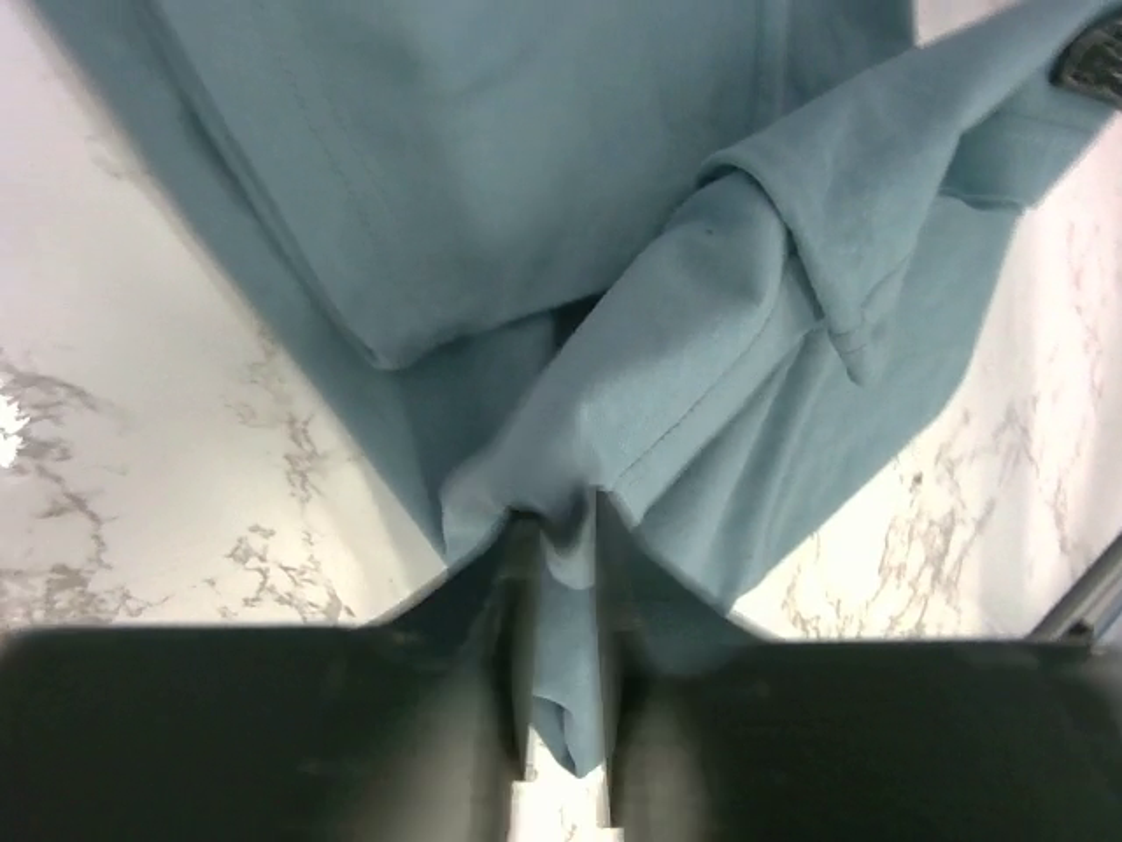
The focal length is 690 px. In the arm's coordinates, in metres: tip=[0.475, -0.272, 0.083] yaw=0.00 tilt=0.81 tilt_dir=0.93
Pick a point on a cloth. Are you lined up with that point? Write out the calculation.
Cloth: pixel (781, 192)
Going straight down, the gripper lands at: (563, 509)
Offset right in the picture ≈ 0.058 m
Offset up in the picture ≈ 0.067 m
Picture right, in the arm's axes = (cos(yaw), sin(yaw)) = (cos(0.00), sin(0.00)) = (1.000, 0.000)
Picture up, in the arm's axes = (-sin(yaw), cos(yaw)) = (0.000, 1.000)
Move = offset right × picture right + offset up × picture up = 0.058 × (1.000, 0.000) + 0.067 × (0.000, 1.000) = (0.058, 0.067) m
New position = tip + move = (0.475, -0.272) + (0.058, 0.067) = (0.533, -0.205) m
Distance to move = √(0.058² + 0.067²) = 0.089 m
Lined up (within 0.02 m)? 0.089 ≥ 0.02, so no
